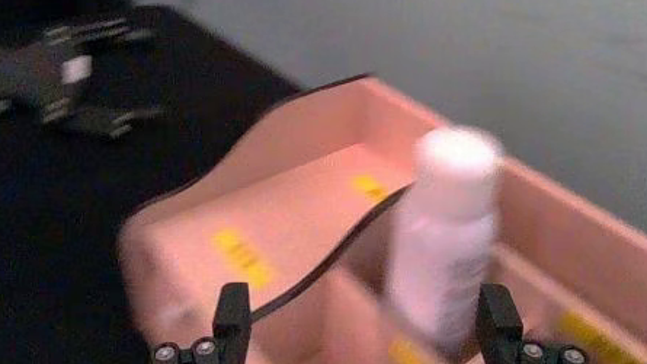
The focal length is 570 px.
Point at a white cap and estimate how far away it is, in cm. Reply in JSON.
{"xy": [460, 159], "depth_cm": 22.6}
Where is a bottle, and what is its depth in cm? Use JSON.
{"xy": [447, 222], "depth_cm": 23.4}
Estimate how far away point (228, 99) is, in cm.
65.4
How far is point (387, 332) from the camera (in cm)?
26.3
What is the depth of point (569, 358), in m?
0.13
